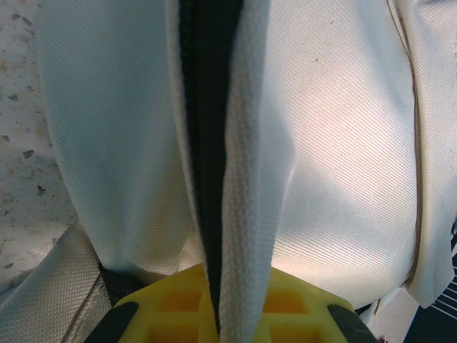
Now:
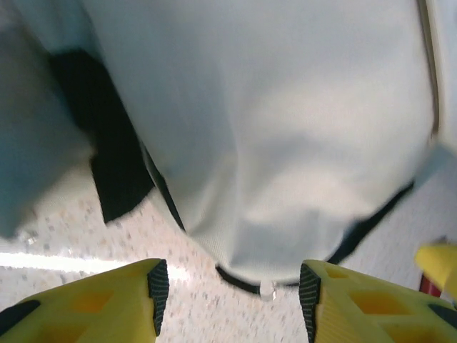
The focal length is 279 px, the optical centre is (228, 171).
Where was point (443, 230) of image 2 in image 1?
[383, 330]
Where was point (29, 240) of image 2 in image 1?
out of view
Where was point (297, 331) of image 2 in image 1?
out of view
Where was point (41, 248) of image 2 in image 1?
out of view
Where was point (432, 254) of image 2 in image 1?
out of view
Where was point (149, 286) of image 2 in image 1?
on the gripper
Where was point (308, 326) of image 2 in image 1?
on the gripper
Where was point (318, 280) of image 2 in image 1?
on the gripper
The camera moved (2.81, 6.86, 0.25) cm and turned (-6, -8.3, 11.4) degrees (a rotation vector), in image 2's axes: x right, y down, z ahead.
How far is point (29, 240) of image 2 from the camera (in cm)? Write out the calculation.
Same point in image 1: out of view, so can't triangulate
Depth by eye ~ 13.3 cm
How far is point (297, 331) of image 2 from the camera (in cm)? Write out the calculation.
Same point in image 1: out of view, so can't triangulate
Depth by eye ~ 27.8 cm
